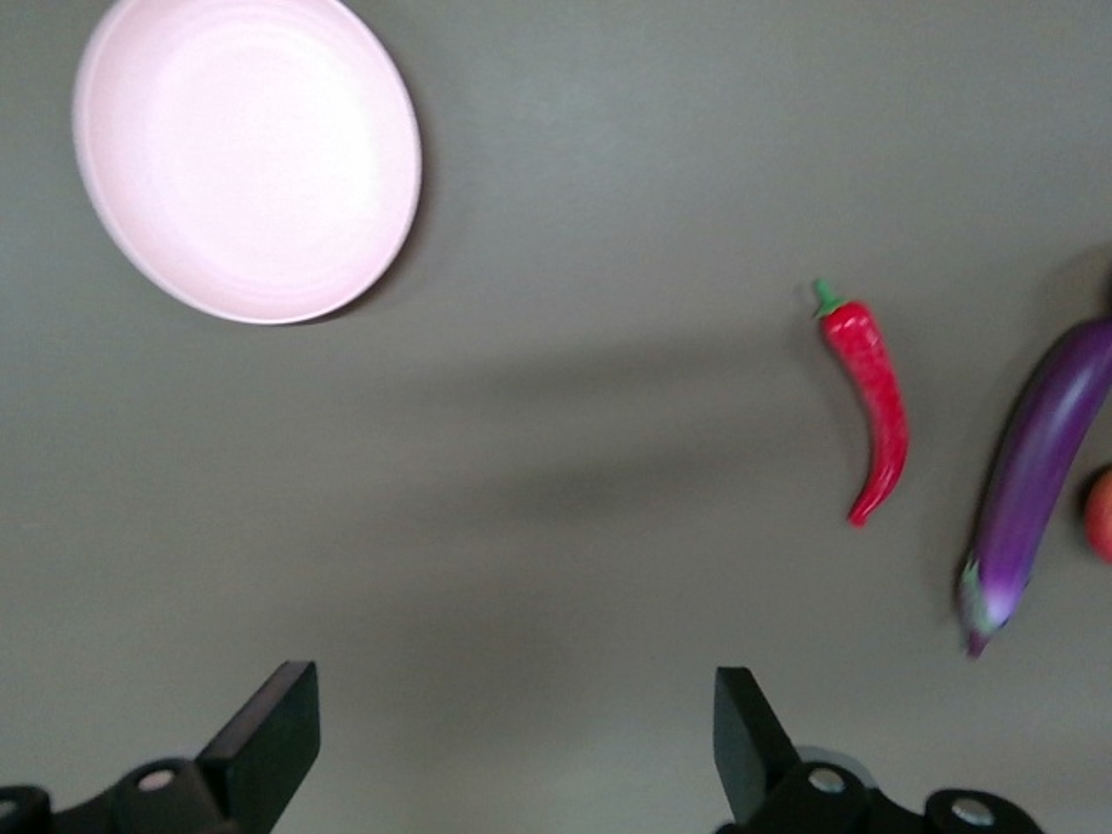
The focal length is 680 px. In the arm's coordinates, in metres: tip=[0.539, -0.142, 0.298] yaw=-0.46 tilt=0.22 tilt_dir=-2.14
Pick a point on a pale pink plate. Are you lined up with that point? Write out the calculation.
Pale pink plate: at (245, 129)
Spot straight below the gripper: (555, 383)
Error right in the picture: about -0.182 m
Error up in the picture: about 0.162 m
Picture right, in the arm's axes = (cos(yaw), sin(yaw)) = (cos(-0.46), sin(-0.46)) = (0.896, -0.444)
Picture up, in the arm's axes = (-sin(yaw), cos(yaw)) = (0.444, 0.896)
Move = error right * picture right + error up * picture up = -0.182 * (0.896, -0.444) + 0.162 * (0.444, 0.896) = (-0.091, 0.226) m
Goal = tip + move = (0.539, -0.142) + (-0.091, 0.226) = (0.448, 0.084) m
Distance to move = sqrt((-0.091)^2 + 0.226^2) = 0.244 m
Lined up (within 0.02 m)? 0.244 >= 0.02, so no
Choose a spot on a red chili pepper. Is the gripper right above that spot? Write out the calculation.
Red chili pepper: at (852, 330)
Spot straight below the gripper: (555, 383)
Error right in the picture: about 0.188 m
Error up in the picture: about 0.035 m
Picture right, in the arm's axes = (cos(yaw), sin(yaw)) = (cos(-0.46), sin(-0.46)) = (0.896, -0.444)
Picture up, in the arm's axes = (-sin(yaw), cos(yaw)) = (0.444, 0.896)
Move = error right * picture right + error up * picture up = 0.188 * (0.896, -0.444) + 0.035 * (0.444, 0.896) = (0.184, -0.052) m
Goal = tip + move = (0.539, -0.142) + (0.184, -0.052) = (0.723, -0.194) m
Distance to move = sqrt(0.184^2 + (-0.052)^2) = 0.191 m
Lined up (within 0.02 m)? 0.191 >= 0.02, so no
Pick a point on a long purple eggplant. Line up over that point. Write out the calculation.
Long purple eggplant: at (1060, 403)
Spot straight below the gripper: (555, 383)
Error right in the picture: about 0.318 m
Error up in the picture: about -0.011 m
Picture right, in the arm's axes = (cos(yaw), sin(yaw)) = (cos(-0.46), sin(-0.46)) = (0.896, -0.444)
Picture up, in the arm's axes = (-sin(yaw), cos(yaw)) = (0.444, 0.896)
Move = error right * picture right + error up * picture up = 0.318 * (0.896, -0.444) + (-0.011) * (0.444, 0.896) = (0.280, -0.151) m
Goal = tip + move = (0.539, -0.142) + (0.280, -0.151) = (0.819, -0.293) m
Distance to move = sqrt(0.280^2 + (-0.151)^2) = 0.318 m
Lined up before moving (within 0.02 m)? 0.318 >= 0.02, so no
